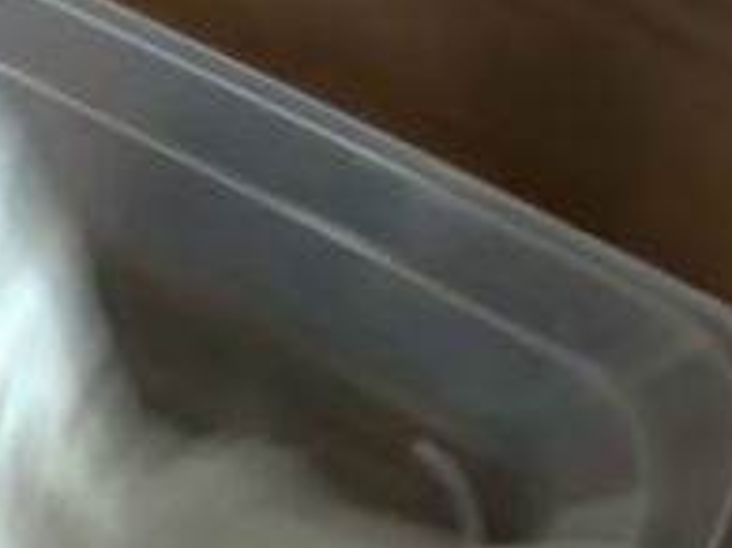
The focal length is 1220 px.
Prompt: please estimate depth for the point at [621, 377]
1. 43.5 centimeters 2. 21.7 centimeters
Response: 2

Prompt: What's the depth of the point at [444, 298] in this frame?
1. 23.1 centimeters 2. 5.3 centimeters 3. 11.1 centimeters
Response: 1

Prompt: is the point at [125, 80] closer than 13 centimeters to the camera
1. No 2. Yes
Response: 1

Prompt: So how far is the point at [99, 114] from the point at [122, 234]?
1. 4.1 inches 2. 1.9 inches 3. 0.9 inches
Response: 2

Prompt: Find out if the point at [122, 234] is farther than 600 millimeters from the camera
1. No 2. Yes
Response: 1

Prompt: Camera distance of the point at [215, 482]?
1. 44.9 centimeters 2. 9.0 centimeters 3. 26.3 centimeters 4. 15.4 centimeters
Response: 3

